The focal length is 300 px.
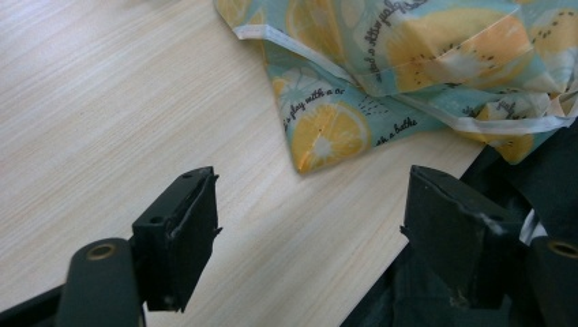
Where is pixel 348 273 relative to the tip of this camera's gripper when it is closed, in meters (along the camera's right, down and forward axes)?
(0.020, 0.048, 0.036)

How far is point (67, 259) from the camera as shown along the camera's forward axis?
0.14m

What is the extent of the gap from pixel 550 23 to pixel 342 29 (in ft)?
0.26

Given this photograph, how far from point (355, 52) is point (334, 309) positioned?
0.12 m

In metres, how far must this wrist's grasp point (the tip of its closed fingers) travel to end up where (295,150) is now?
0.06

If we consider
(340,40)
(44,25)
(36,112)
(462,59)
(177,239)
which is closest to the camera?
(177,239)

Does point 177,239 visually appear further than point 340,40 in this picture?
No

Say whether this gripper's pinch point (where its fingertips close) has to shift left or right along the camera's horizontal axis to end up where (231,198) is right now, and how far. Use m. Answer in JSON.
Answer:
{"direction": "left", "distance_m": 0.041}

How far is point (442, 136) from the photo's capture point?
0.18 meters

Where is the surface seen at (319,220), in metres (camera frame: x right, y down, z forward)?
(0.016, 0.030, 0.159)

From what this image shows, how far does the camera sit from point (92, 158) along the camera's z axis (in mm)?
166

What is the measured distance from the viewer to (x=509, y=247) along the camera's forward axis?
64mm

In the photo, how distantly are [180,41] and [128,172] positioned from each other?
96 millimetres

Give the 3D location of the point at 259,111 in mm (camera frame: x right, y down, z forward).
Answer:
(-18, -32, 182)

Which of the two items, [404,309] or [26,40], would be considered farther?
[26,40]

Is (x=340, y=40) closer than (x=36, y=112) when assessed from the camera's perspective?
Yes

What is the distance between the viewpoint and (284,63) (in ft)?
0.60

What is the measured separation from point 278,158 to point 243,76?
6.1 cm

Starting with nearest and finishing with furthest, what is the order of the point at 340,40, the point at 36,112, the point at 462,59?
the point at 462,59 → the point at 340,40 → the point at 36,112

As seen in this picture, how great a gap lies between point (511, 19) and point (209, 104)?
0.15 m

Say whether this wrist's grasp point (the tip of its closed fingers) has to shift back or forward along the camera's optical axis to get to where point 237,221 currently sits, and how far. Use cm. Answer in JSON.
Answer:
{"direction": "forward", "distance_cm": 4.3}

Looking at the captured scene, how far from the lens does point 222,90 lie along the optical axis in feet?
0.61

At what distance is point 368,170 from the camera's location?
17.1cm

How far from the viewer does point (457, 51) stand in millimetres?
107

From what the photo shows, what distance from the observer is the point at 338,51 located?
0.16m

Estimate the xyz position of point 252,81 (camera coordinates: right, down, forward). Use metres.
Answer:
(-0.023, -0.053, 0.190)

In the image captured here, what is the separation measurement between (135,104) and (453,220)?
7.05 inches
